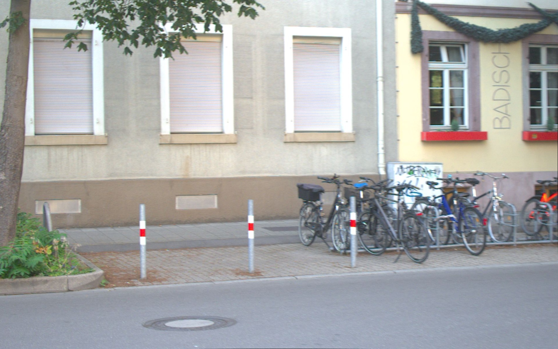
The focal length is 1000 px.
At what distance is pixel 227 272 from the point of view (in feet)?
43.3

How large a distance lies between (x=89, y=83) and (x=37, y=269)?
7.36 meters

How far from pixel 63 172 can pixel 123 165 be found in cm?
111

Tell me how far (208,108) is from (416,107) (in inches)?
174

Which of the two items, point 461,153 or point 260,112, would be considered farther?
point 461,153

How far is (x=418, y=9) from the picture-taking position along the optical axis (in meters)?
20.5

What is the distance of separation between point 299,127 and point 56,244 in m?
8.17

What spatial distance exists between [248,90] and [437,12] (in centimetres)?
443

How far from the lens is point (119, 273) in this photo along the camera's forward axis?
13.1 meters

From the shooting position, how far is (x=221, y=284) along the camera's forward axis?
39.9 feet

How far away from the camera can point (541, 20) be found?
21541 mm

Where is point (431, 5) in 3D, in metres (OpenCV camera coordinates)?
(3.20, -3.40, 20.61)

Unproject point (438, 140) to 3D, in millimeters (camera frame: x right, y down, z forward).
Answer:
(3336, -637, 20612)

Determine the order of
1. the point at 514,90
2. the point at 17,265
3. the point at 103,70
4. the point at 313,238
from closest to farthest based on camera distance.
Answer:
the point at 17,265, the point at 313,238, the point at 103,70, the point at 514,90

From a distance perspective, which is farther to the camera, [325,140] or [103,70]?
[325,140]

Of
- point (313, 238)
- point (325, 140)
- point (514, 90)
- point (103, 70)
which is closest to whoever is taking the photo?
point (313, 238)

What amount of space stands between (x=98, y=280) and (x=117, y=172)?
6.76 meters

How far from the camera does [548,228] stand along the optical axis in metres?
16.7

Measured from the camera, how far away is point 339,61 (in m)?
20.2

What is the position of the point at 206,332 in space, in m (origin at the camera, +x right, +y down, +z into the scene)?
(-0.61, 1.38, 8.56)

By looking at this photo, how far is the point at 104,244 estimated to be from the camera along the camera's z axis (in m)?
16.2

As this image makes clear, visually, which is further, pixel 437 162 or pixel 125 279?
pixel 437 162

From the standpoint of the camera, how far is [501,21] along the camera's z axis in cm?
2124
